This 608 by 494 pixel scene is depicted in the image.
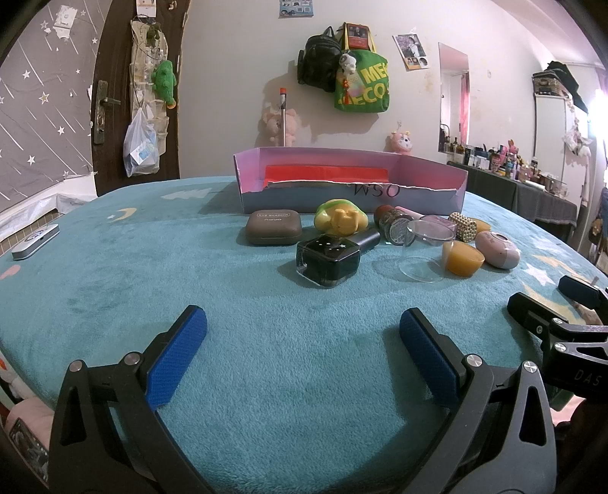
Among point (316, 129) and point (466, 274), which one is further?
point (316, 129)

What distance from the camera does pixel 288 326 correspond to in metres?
0.11

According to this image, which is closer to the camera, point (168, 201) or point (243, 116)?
point (168, 201)

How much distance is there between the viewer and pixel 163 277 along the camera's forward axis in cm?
14.6

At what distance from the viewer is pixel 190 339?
89mm

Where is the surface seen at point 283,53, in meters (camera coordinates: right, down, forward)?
(-0.112, -1.140, 1.073)

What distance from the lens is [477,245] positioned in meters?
0.18

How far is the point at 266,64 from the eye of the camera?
1.10 meters

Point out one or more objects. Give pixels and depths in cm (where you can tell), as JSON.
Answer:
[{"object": "clear plastic cup", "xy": [428, 249]}, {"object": "black square bottle", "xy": [329, 260], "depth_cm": 13.9}, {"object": "teal blanket", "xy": [114, 274], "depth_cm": 14.2}, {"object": "brown eyeshadow case", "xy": [274, 227], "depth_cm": 19.3}, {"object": "small glitter jar", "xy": [395, 226], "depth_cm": 19.5}, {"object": "pink cardboard box", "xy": [429, 198], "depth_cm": 26.9}]

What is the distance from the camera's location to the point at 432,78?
113.8 cm

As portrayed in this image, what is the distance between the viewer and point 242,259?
173 mm

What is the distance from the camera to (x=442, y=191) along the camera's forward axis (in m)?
0.26

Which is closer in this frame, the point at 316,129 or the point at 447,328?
the point at 447,328

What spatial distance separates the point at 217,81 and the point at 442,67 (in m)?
1.55

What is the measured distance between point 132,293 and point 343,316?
0.448 ft

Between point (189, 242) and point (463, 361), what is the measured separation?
216mm

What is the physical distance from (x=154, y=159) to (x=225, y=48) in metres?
0.86

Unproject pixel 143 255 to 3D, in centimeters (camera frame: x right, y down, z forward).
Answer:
(-13.9, 1.1, 17.2)
